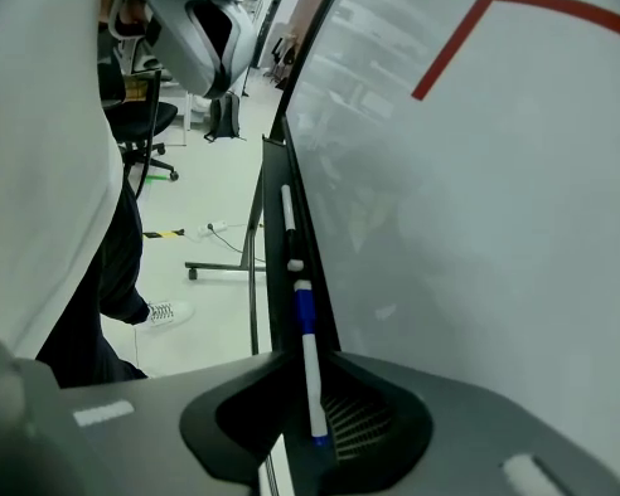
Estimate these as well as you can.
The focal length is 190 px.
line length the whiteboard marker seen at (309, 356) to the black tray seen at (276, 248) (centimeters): 9
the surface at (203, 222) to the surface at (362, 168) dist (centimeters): 115
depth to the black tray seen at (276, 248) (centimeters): 17
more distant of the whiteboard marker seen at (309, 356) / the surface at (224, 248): surface at (224, 248)
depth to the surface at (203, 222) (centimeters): 105
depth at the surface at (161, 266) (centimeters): 83
